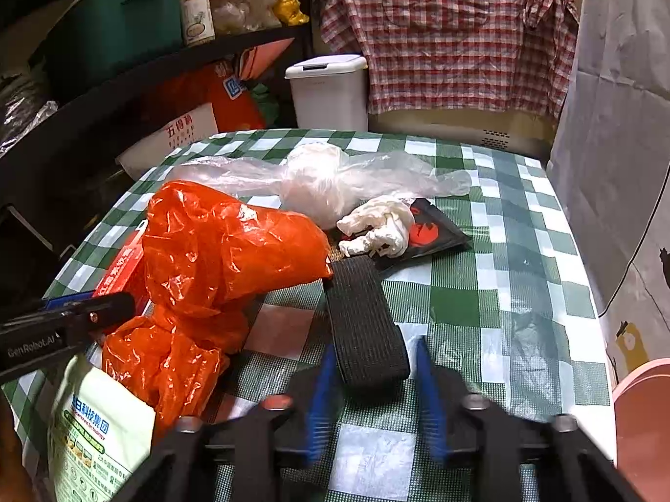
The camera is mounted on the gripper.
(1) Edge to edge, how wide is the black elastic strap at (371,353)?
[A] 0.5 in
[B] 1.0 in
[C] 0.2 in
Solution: [B] 1.0 in
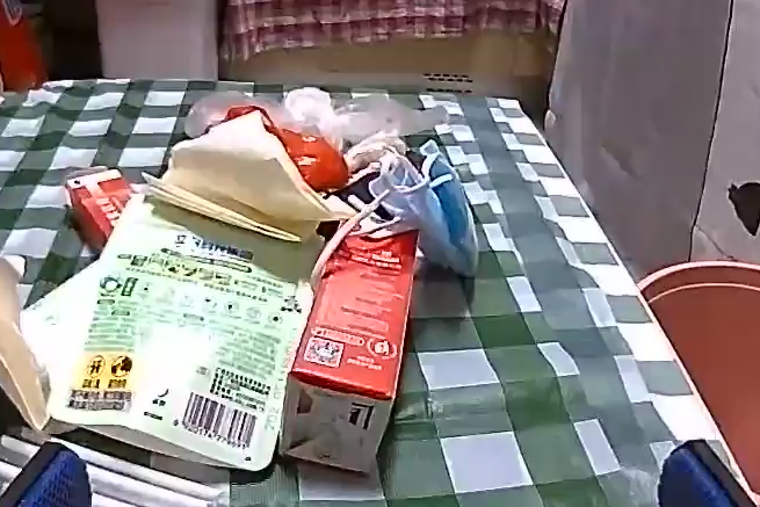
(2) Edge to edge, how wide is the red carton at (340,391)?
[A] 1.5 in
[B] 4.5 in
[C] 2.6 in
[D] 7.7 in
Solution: [A] 1.5 in
